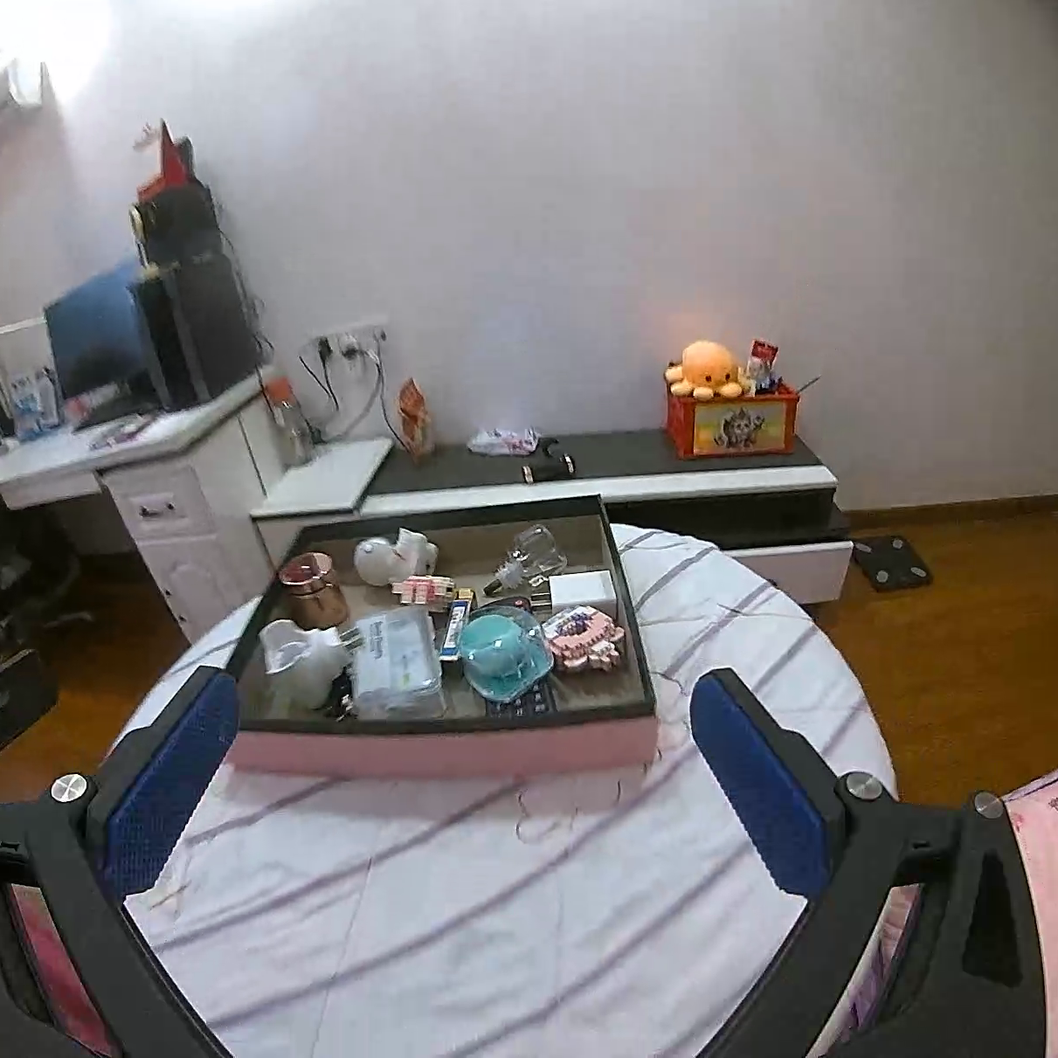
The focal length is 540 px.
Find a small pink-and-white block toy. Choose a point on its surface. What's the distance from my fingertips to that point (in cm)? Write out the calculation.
Where the fingertips would meet: at (467, 669), depth ≈ 12.9 cm
Small pink-and-white block toy: at (435, 594), depth ≈ 41.3 cm
Ahead = object depth - fingertip depth = 41.3 - 12.9 = 28.4 cm
Right of the fingertips ≈ -2.2 cm
Down from the fingertips ≈ 2.0 cm
Straight-line distance = √(ahead² + right² + down²) = √(28.4² + (-2.2)² + 2.0²) = 28.6 cm
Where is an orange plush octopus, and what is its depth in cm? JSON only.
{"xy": [707, 369], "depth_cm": 115.9}
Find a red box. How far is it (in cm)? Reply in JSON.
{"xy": [750, 425], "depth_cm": 119.4}
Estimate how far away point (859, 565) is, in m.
1.337
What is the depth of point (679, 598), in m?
0.405
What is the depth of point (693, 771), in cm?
27.5
